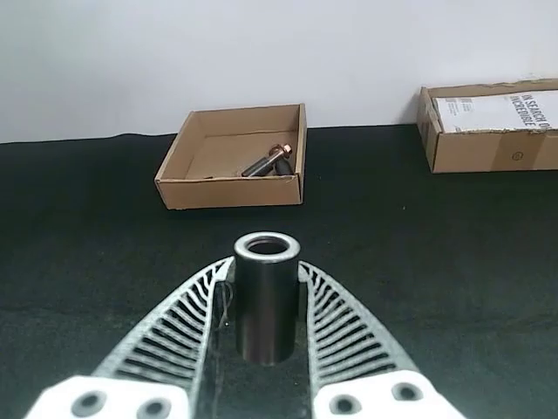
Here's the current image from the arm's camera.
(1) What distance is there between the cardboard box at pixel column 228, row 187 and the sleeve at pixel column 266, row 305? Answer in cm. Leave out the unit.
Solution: 31.6
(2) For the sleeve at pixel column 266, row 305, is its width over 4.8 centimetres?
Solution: no
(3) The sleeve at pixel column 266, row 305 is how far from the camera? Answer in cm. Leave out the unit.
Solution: 12.0
